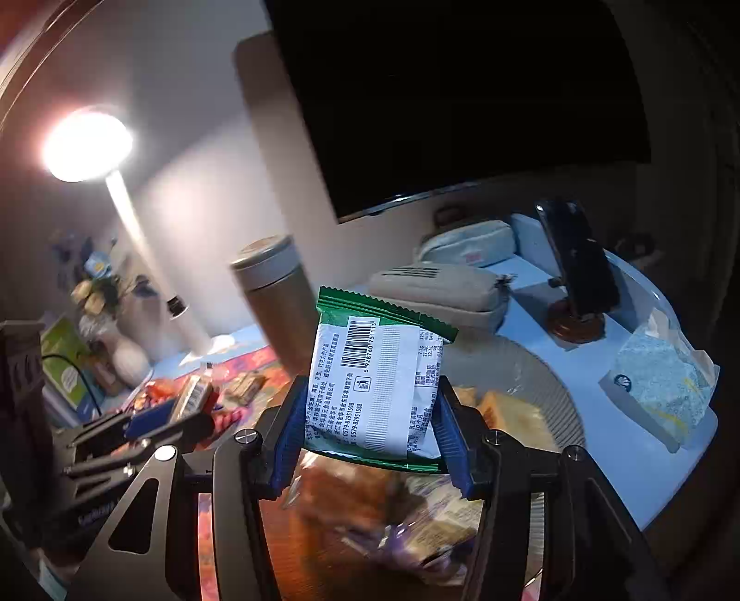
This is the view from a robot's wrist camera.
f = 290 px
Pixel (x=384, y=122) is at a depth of 0.35 m.
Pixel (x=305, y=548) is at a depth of 0.18 m.
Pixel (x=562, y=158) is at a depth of 0.41 m.
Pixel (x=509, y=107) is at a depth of 0.35 m.
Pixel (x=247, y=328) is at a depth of 0.58 m.
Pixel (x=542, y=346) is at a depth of 0.30 m.
